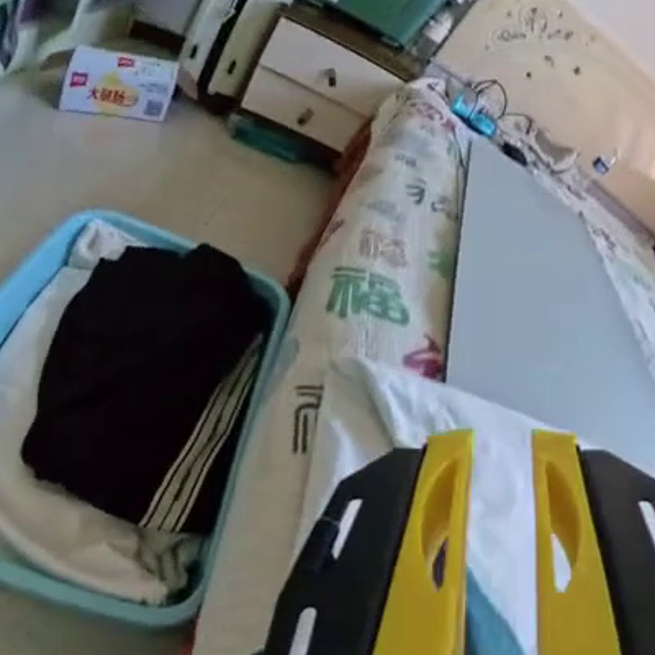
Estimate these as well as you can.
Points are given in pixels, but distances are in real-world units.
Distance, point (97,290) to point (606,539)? My estimate is 69 cm.
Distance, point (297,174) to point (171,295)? My estimate is 118 cm.
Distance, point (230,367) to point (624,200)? My estimate is 221 cm.
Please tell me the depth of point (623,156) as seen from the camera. Its depth is about 190 cm.
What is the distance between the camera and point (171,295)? Depth: 66 cm.
